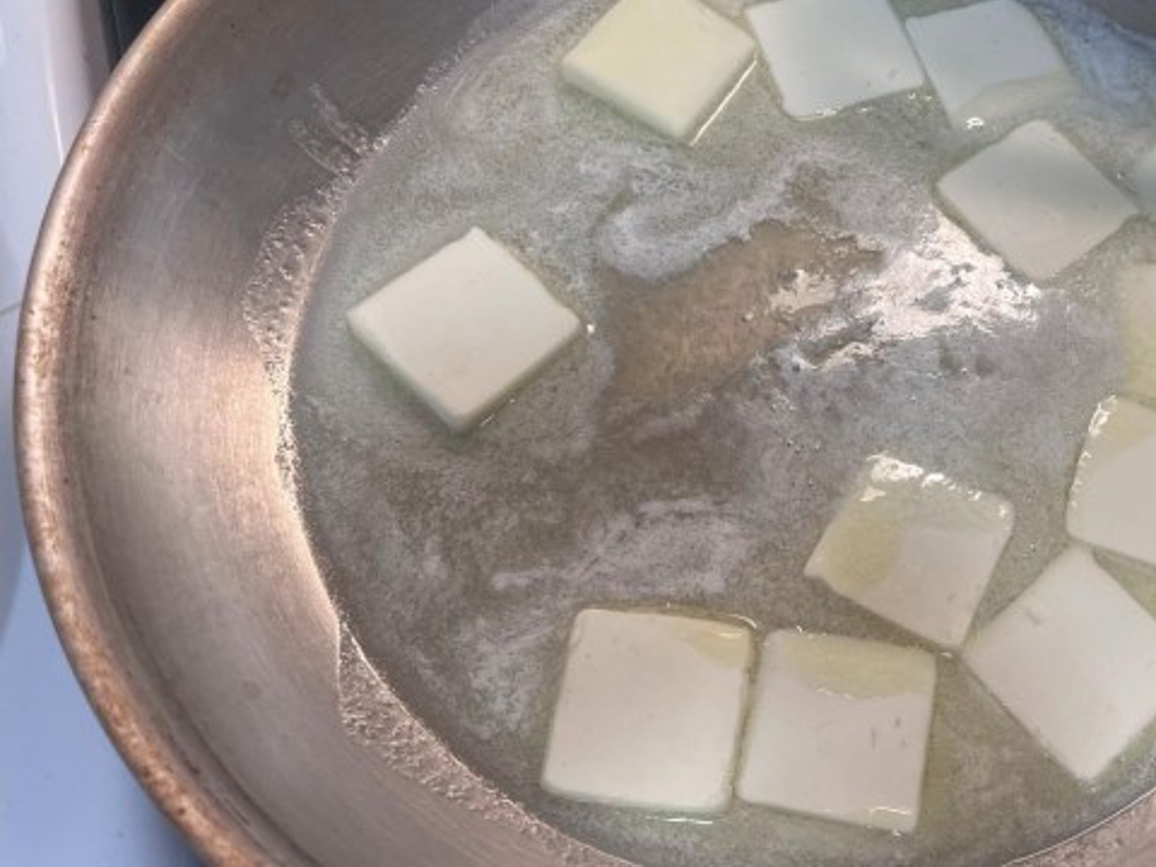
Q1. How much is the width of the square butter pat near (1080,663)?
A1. ~1.3 inches

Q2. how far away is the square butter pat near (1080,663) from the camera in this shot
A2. ~15.5 inches

